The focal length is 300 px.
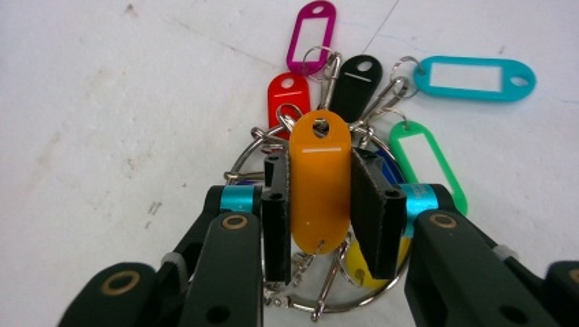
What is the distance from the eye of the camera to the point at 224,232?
65 millimetres

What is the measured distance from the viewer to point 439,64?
0.137 m

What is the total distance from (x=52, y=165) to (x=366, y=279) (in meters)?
0.202

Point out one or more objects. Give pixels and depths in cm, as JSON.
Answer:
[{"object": "orange tag", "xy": [318, 180], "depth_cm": 9.3}]

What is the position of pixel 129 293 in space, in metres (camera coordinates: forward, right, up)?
(0.050, -0.027, -0.022)

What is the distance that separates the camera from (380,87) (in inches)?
5.60

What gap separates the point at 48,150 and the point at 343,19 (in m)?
0.203

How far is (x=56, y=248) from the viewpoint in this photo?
173mm

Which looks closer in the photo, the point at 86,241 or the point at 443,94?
the point at 443,94

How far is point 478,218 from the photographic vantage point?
119mm

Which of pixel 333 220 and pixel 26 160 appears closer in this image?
pixel 333 220

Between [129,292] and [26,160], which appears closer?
[129,292]

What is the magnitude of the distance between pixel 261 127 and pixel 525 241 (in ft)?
0.403

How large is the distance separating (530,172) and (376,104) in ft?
0.220

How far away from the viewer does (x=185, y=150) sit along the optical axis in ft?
0.540

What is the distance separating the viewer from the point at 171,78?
0.590 feet

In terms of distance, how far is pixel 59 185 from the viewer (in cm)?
18.4

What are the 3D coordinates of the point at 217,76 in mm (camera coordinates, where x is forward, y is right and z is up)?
(170, -41, 50)
